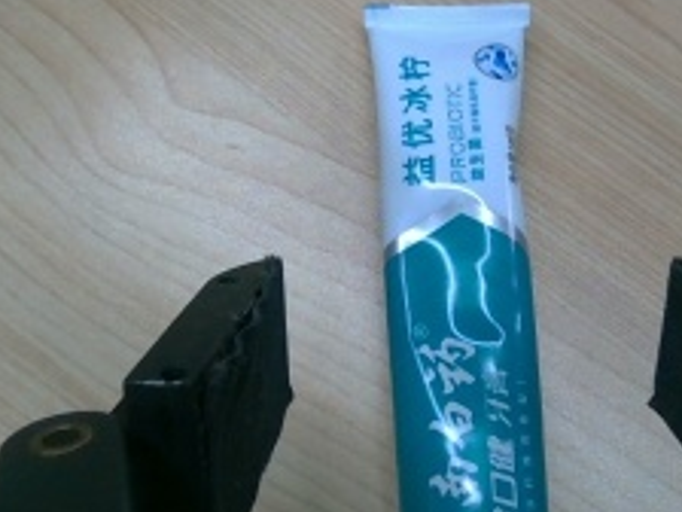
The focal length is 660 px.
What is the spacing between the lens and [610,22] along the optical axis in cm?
18.9

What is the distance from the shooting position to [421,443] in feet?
0.464

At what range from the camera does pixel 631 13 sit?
0.620 feet

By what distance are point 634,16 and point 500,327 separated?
11.0 centimetres

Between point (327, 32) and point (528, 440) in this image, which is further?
point (327, 32)

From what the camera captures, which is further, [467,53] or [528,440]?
[467,53]

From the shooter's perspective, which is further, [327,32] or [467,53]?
[327,32]

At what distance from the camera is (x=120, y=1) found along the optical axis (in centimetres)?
19.9

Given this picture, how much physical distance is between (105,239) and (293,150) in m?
0.054

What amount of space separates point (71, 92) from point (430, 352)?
0.124 metres

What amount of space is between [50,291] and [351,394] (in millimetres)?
82

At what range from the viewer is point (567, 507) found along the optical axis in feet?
0.507

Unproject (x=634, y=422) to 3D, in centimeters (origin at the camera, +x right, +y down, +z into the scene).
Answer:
(7.4, 4.2, 15.9)

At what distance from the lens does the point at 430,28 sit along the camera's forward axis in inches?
7.00

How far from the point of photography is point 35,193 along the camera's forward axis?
0.608ft

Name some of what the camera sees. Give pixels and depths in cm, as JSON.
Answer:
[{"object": "white-and-teal plastic toothpaste tube", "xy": [455, 309], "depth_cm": 14.9}]

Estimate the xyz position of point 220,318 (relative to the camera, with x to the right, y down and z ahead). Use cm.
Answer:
(-1.5, 0.8, 8.4)

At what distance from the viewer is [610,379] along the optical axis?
0.531ft
